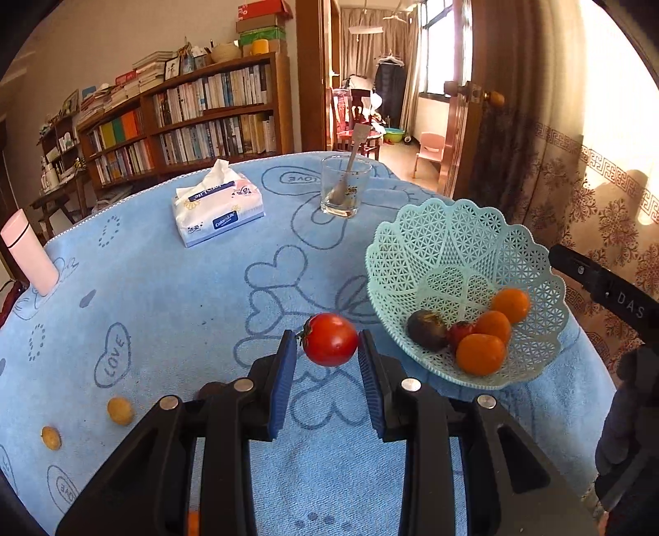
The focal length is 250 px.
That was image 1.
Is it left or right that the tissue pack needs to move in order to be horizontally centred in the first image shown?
right

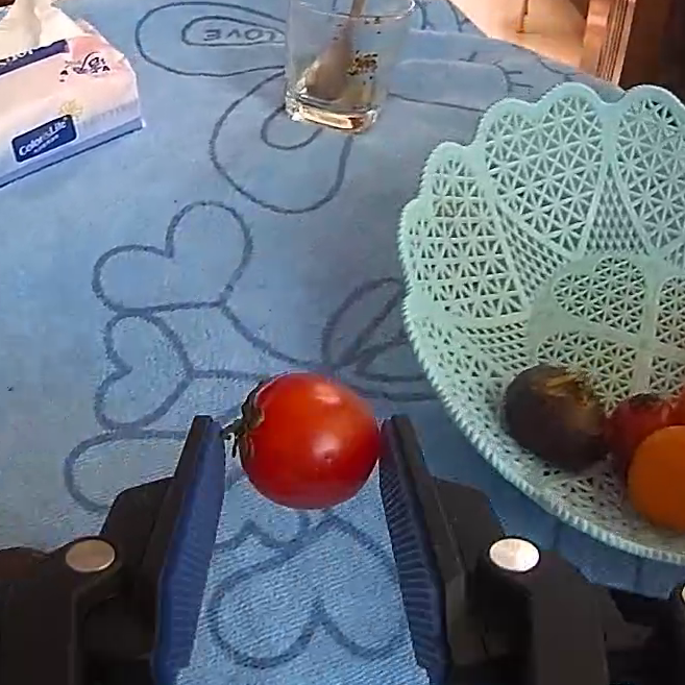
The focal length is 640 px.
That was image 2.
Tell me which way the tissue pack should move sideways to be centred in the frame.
right

